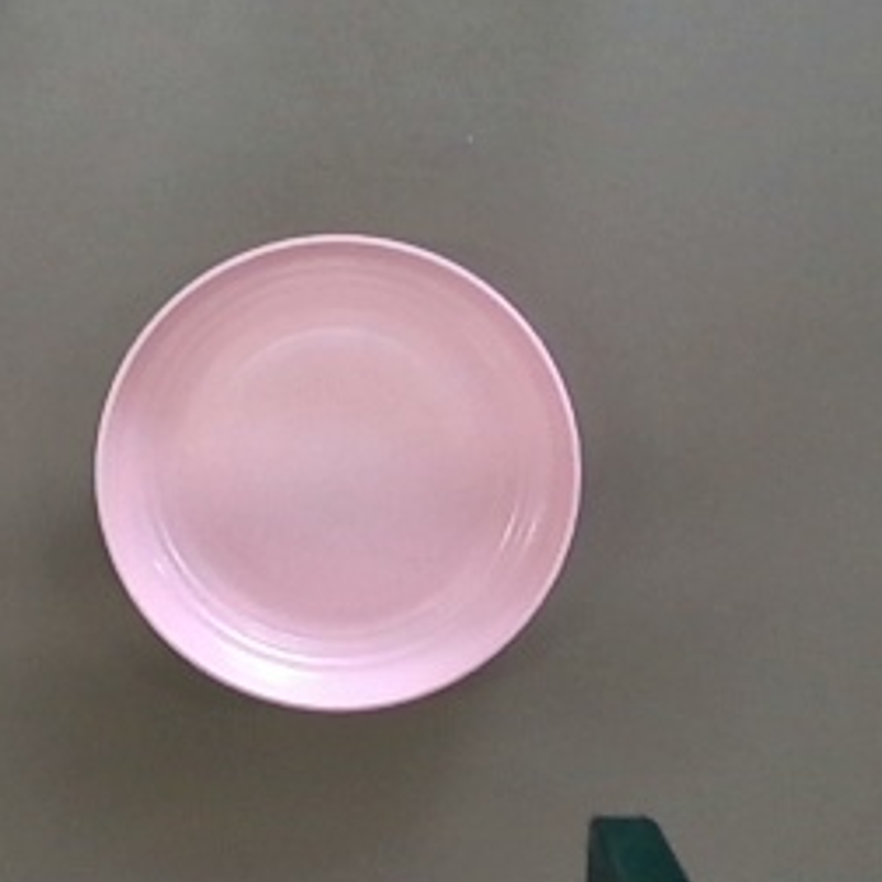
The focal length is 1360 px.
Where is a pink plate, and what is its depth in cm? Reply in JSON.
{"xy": [341, 428], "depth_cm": 57.2}
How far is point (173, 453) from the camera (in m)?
0.571
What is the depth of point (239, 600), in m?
0.576
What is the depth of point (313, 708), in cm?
55.9
